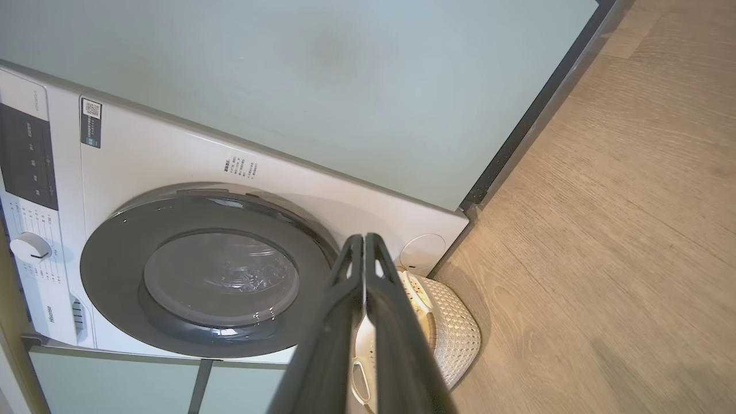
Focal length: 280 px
> What is the distance between the camera and the point at (319, 24) in cm? A rough figure will do.
36 centimetres.
> Length of the straight line joining the point at (581, 322) and the point at (251, 202) in cm? A rough figure will do.
52 centimetres.
> From this vantage point, how far off is the point at (673, 277) in cm? A rough figure will do.
32 centimetres.
